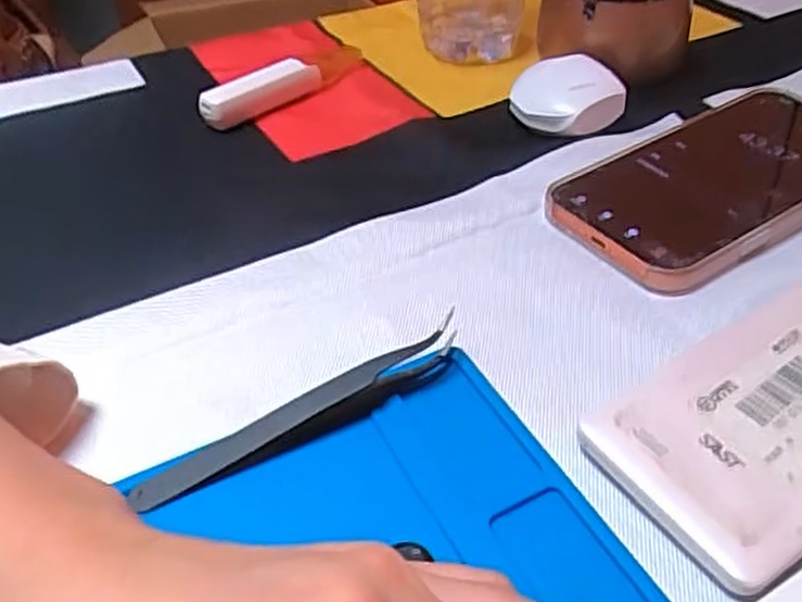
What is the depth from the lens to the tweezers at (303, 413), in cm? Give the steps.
Edge pixels: (128, 505), (446, 331)
Real size across the line of sight ≈ 12.0 cm
Size in the image = √((446 - 128)² + (505 - 331)²) = 362 px
Focal length ≈ 780 px
Depth = focal length × real size / size in the image = 780 × 12.0 / 362 = 25.9 cm
